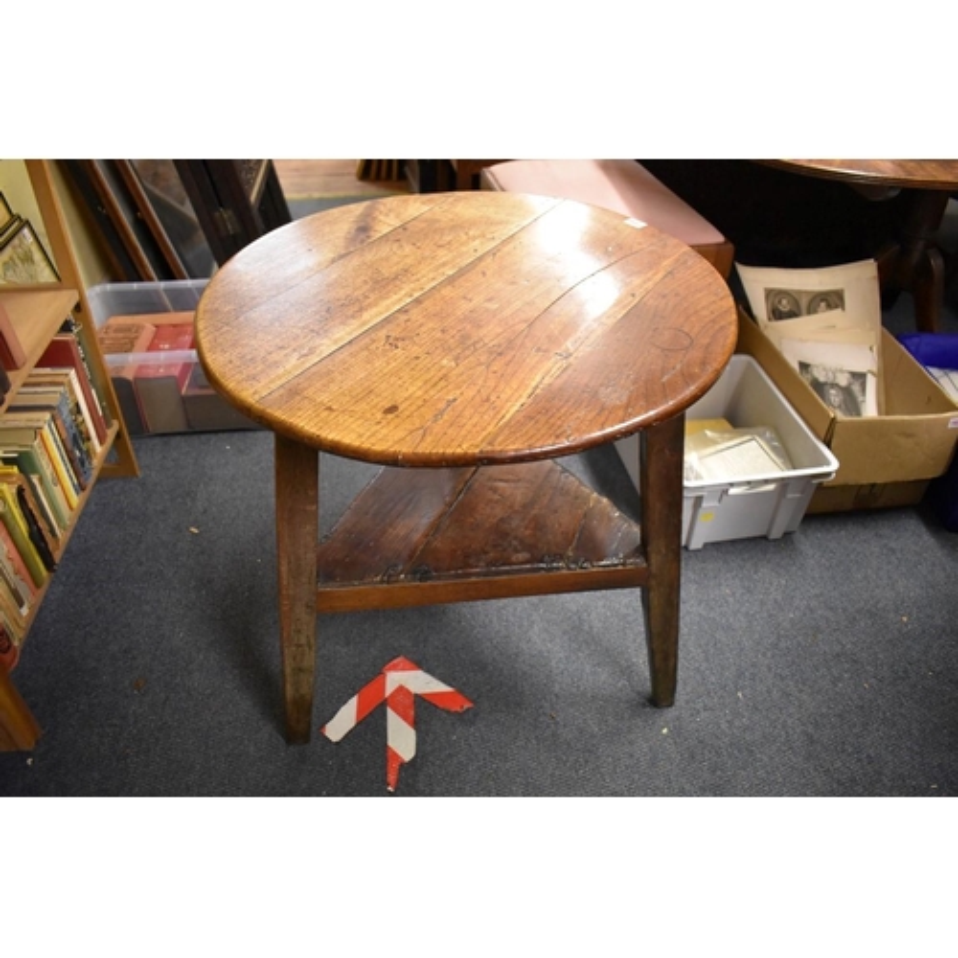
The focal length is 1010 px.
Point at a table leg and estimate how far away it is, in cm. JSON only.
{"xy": [296, 577], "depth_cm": 139.3}
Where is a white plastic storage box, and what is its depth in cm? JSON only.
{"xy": [752, 491], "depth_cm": 186.2}
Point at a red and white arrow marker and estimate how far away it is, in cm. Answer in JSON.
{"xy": [395, 709], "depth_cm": 167.5}
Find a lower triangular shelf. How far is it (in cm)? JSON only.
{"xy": [476, 539], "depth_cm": 154.8}
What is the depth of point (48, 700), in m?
1.69
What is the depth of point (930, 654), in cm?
176.7
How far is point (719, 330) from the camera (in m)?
1.32
